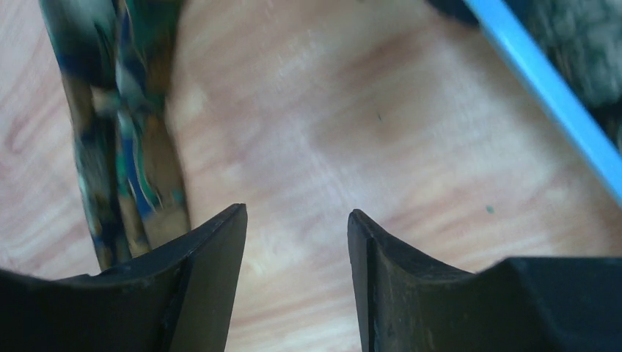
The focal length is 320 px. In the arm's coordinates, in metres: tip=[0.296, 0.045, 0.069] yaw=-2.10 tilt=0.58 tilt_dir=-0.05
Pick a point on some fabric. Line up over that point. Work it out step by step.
Fabric: pixel (111, 34)
Spot straight below the gripper: (324, 172)
Error right in the image ≈ -0.137 m
Error up in the image ≈ 0.083 m
Image right, in the arm's axes = (cos(yaw), sin(yaw)) = (cos(-2.10), sin(-2.10)) = (-0.505, -0.863)
Image up, in the arm's axes = (-sin(yaw), cos(yaw)) = (0.863, -0.505)
Move = error right × image right + error up × image up = -0.137 × (-0.505, -0.863) + 0.083 × (0.863, -0.505) = (0.141, 0.076) m
Target = tip + move = (0.296, 0.045) + (0.141, 0.076) = (0.437, 0.121) m
Length of the move = √(0.141² + 0.076²) = 0.160 m
Lined up before moving (within 0.02 m)? 0.160 ≥ 0.02, so no
